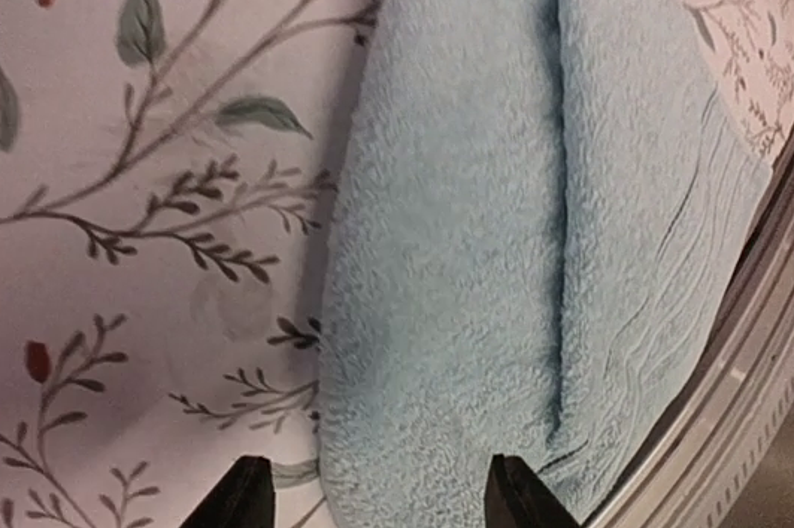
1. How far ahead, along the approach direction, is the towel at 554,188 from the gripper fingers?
Roughly 93 millimetres ahead of the tips.
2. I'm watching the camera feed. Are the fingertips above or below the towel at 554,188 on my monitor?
In the photo, the fingertips are below the towel at 554,188.
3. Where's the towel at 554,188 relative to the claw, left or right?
The answer is right.
